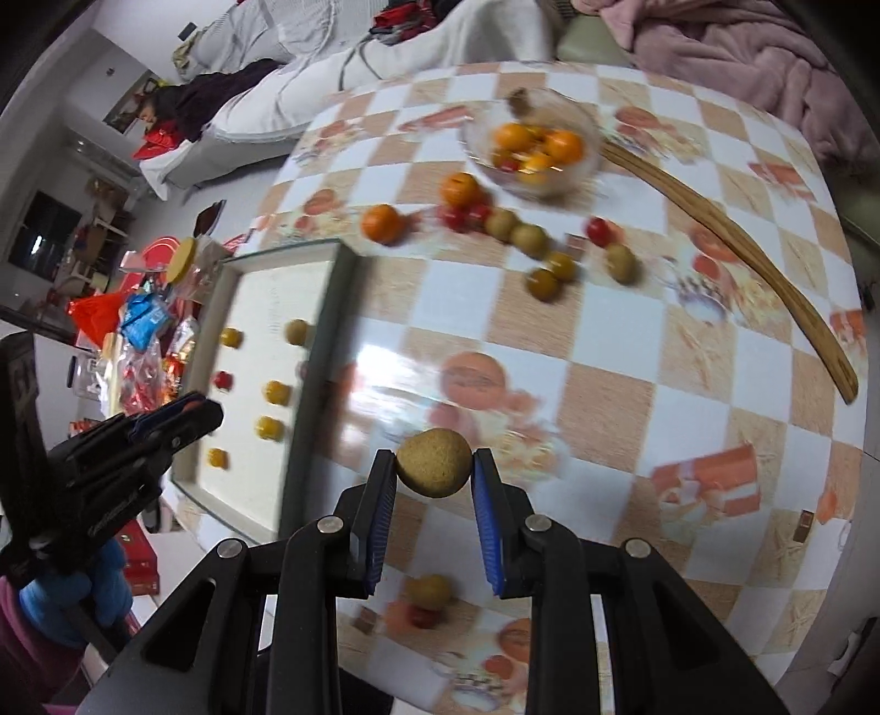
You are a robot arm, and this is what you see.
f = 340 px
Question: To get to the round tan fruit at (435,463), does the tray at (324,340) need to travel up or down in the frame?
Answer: Down

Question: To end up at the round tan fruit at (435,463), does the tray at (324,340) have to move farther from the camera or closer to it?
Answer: Closer

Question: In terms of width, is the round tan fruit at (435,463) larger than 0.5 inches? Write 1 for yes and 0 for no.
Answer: 1

